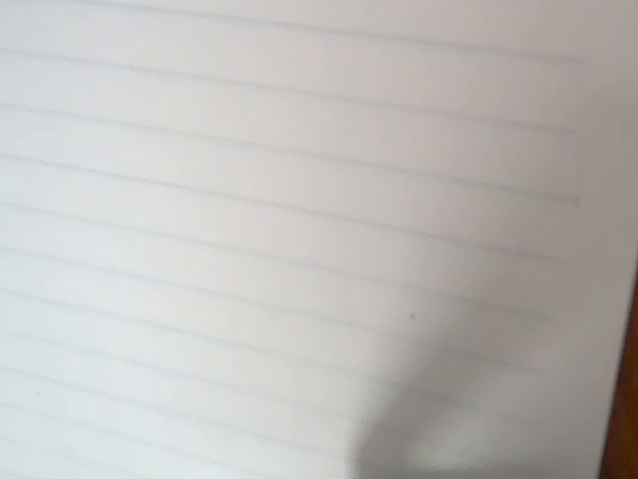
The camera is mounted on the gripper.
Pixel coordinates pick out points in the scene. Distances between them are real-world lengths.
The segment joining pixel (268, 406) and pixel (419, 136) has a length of 5 cm.
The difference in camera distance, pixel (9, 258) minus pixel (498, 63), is 5 cm.
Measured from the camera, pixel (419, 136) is 8 cm away.
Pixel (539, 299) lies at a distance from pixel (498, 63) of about 3 cm.
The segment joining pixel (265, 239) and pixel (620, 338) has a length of 5 cm.
